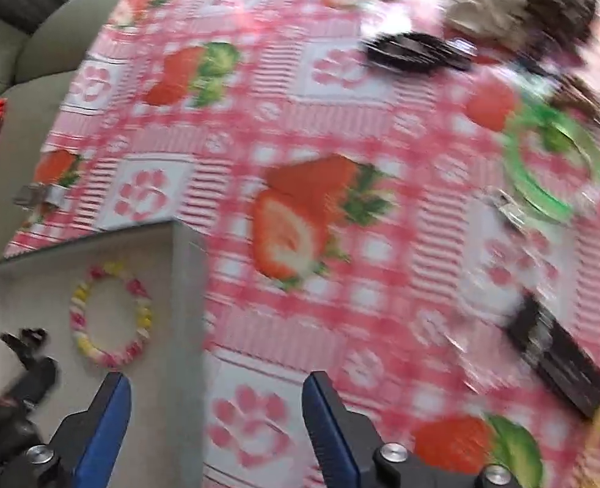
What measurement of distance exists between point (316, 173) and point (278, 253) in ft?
0.183

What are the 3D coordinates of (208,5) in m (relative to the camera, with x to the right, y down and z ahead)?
(-0.080, -0.255, 0.333)

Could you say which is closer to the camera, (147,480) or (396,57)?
(147,480)

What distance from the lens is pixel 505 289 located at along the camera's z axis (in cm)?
18.4

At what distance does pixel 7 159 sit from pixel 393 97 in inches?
22.84

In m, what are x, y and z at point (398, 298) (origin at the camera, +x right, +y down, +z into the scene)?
(0.053, 0.028, 0.195)

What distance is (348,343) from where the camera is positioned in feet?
0.629

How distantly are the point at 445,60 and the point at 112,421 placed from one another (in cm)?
28.8

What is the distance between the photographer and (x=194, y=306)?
0.652ft

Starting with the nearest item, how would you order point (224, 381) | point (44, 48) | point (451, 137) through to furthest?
point (224, 381) < point (451, 137) < point (44, 48)

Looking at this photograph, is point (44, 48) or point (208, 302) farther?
point (44, 48)

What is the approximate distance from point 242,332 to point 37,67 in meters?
0.767

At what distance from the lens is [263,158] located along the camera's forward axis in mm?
244

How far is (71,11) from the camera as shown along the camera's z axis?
544 millimetres

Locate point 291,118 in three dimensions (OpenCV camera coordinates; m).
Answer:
(-0.003, -0.086, 0.251)

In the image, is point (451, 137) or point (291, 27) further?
point (291, 27)

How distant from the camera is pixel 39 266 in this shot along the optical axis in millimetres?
236

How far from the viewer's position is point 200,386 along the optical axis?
19.1 centimetres

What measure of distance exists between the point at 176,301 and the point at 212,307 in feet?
0.116

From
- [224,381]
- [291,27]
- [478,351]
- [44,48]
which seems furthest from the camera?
[44,48]

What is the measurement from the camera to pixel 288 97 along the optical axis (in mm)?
259

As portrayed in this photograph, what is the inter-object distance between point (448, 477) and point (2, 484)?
0.102m

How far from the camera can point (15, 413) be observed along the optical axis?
0.116m
